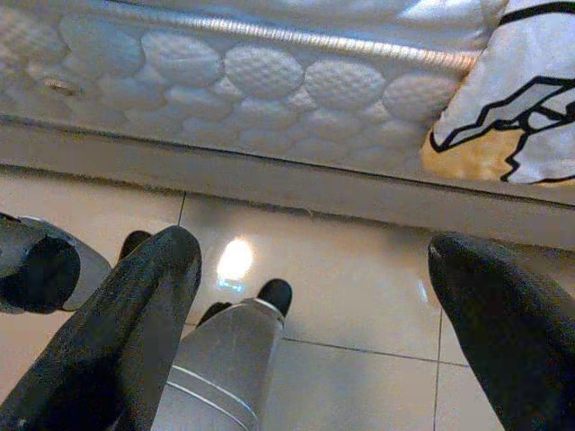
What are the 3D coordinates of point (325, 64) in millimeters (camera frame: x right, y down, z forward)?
(30, -118, 290)

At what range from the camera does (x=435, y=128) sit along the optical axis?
1.025 ft

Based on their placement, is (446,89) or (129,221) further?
(129,221)

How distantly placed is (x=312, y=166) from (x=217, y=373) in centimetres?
33.3

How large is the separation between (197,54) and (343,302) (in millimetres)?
515

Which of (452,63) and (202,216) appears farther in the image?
(202,216)

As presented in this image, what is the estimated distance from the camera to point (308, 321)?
2.198 ft

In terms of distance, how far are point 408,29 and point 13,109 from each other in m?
0.458

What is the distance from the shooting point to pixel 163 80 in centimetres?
33.2

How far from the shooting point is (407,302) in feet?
2.242

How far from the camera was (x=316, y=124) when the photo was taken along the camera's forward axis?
365 millimetres

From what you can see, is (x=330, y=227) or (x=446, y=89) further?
(x=330, y=227)

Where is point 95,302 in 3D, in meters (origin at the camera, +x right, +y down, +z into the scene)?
(-0.035, 0.016, 0.066)

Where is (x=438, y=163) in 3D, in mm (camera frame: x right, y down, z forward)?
(145, -46, 349)

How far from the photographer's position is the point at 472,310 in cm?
8.4

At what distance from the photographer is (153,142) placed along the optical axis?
0.476 meters

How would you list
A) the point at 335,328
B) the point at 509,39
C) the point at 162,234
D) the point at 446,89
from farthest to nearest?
the point at 335,328, the point at 446,89, the point at 509,39, the point at 162,234

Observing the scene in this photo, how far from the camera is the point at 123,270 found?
0.073 meters

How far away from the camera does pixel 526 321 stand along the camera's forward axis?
0.066m

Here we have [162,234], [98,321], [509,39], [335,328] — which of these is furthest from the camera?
[335,328]

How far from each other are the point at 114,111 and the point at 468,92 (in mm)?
356

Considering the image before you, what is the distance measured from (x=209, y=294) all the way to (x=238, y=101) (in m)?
0.426
